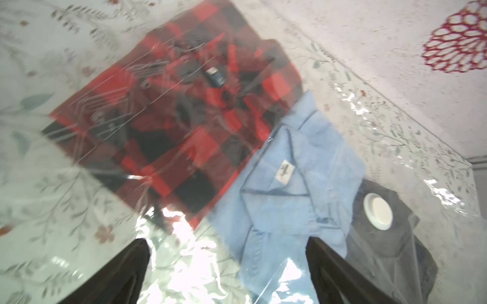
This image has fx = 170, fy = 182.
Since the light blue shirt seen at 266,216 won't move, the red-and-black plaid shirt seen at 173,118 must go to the right in the image to meet it.
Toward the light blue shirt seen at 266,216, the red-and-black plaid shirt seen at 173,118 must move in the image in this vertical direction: down.
